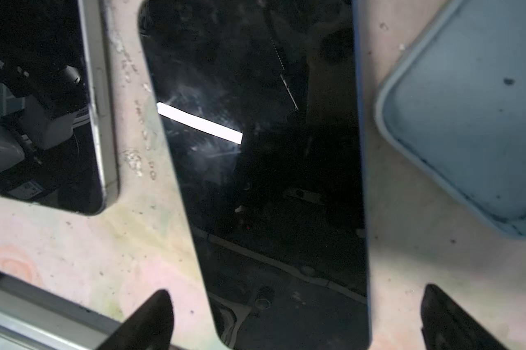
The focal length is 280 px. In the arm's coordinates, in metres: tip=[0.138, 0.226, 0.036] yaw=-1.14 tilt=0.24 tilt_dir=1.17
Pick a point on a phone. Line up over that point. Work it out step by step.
Phone: pixel (249, 40)
Going straight down, the gripper lands at: (297, 261)
Error right in the image ~ -0.015 m
Error up in the image ~ 0.080 m
Image right, in the arm's axes = (cos(yaw), sin(yaw)) = (cos(-1.14), sin(-1.14)) = (0.418, -0.909)
Image up, in the arm's axes = (-sin(yaw), cos(yaw)) = (0.909, 0.418)
Move = error right * image right + error up * image up = -0.015 * (0.418, -0.909) + 0.080 * (0.909, 0.418) = (0.066, 0.047) m
New position = tip + move = (0.138, 0.226) + (0.066, 0.047) = (0.204, 0.273) m
Length of the move = sqrt(0.066**2 + 0.047**2) = 0.081 m
Lined up before the move (within 0.02 m)? 0.081 >= 0.02, so no
